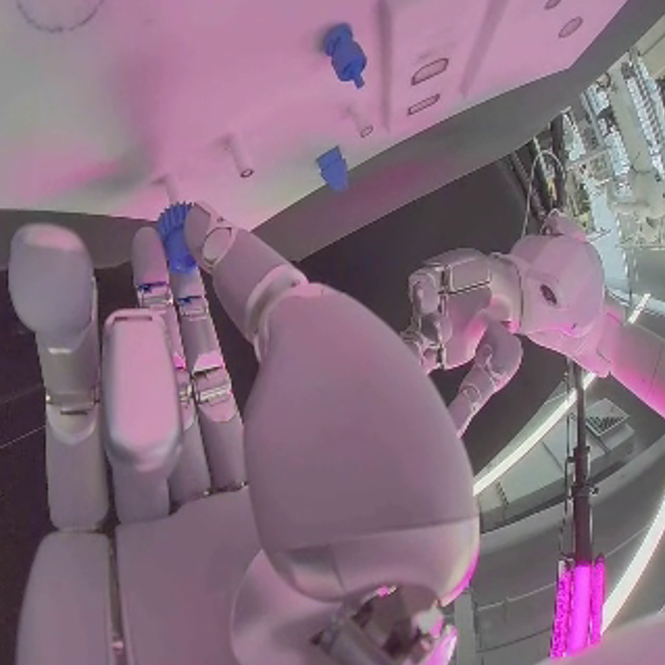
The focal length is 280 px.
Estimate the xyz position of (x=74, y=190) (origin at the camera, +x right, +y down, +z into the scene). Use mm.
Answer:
(-117, -55, 86)

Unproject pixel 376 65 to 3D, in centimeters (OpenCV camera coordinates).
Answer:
(3.0, -11.3, 12.7)

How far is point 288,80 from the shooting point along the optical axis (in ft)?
0.36

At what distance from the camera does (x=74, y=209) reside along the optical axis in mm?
96

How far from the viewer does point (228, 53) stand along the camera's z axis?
0.08m

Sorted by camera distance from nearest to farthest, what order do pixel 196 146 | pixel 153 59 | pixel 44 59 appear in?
pixel 44 59 < pixel 153 59 < pixel 196 146

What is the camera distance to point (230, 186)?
18.0cm

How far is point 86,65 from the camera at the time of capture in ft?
0.15

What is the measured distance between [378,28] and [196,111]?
0.09 metres

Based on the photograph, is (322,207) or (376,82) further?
(322,207)

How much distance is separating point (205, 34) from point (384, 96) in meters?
0.12

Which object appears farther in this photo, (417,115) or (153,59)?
(417,115)

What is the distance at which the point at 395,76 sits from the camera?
0.13 meters

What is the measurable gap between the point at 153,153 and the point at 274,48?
2.69 inches

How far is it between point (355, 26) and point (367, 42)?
0.01m

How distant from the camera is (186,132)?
0.10 metres

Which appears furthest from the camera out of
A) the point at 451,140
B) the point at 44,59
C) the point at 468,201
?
the point at 468,201

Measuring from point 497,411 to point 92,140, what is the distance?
142.5 centimetres

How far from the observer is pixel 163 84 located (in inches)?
2.91

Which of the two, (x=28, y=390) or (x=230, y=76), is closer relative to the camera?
(x=230, y=76)

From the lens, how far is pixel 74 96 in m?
0.05

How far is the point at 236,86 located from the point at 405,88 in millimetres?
104

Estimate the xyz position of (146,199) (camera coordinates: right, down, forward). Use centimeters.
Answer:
(-10.6, -6.4, 13.2)
